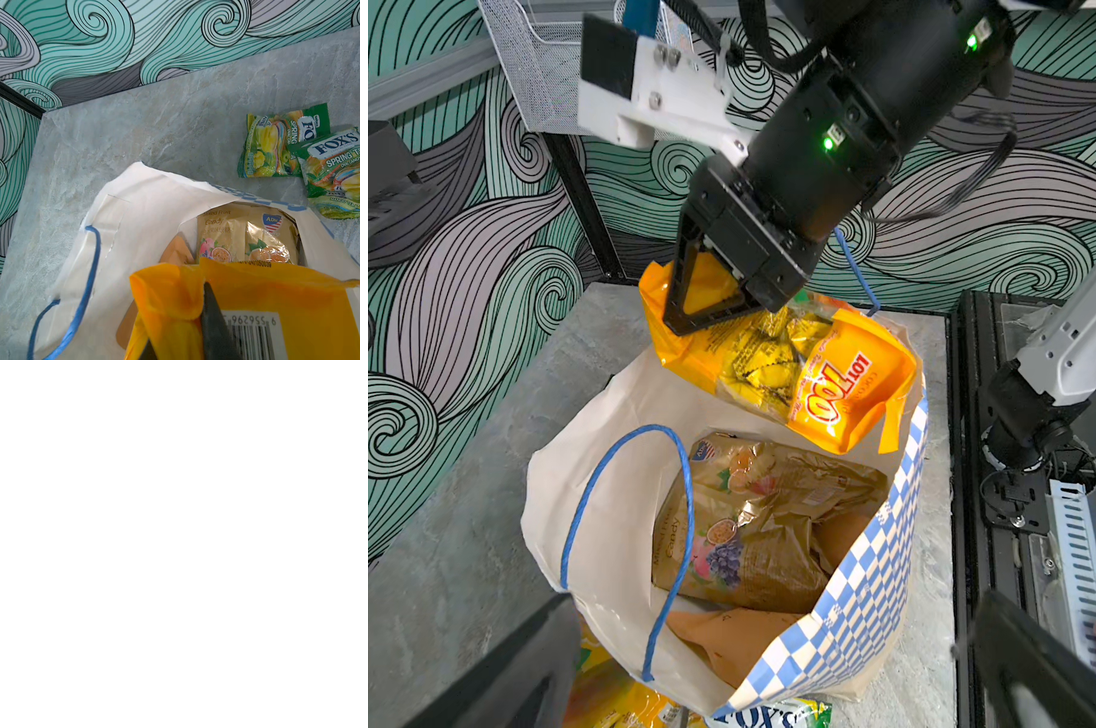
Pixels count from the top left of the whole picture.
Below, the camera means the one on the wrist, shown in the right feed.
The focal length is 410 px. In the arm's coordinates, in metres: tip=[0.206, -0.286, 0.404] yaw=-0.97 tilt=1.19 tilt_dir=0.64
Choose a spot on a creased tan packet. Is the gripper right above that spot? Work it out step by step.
Creased tan packet: pixel (769, 524)
Where the gripper would land: (816, 723)
Error right in the image ≈ -0.036 m
Error up in the image ≈ 0.153 m
Image right, in the arm's axes = (cos(yaw), sin(yaw)) = (cos(-0.97), sin(-0.97)) = (0.565, -0.825)
Image up, in the arm's axes = (-sin(yaw), cos(yaw)) = (0.825, 0.565)
Move = error right · image right + error up · image up = -0.036 · (0.565, -0.825) + 0.153 · (0.825, 0.565) = (0.106, 0.116) m
Target = tip + move = (0.206, -0.286) + (0.106, 0.116) = (0.312, -0.170) m
Length of the move = √(0.106² + 0.116²) = 0.157 m
Lined up (within 0.02 m)? 0.157 ≥ 0.02, so no
